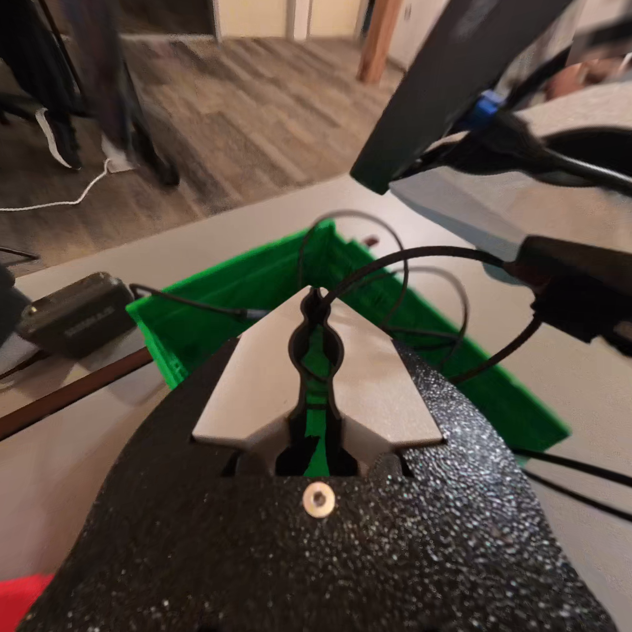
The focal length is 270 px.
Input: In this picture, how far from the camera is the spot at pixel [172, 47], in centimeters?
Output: Its depth is about 251.9cm.
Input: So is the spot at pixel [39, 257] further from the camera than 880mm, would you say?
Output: Yes
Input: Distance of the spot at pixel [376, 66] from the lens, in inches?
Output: I'd say 107.4in.
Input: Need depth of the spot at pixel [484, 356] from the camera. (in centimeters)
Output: It's about 22.6cm away.
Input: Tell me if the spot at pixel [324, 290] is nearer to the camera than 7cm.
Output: No
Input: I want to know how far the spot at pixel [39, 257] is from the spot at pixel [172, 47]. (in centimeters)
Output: Just about 269.3cm.
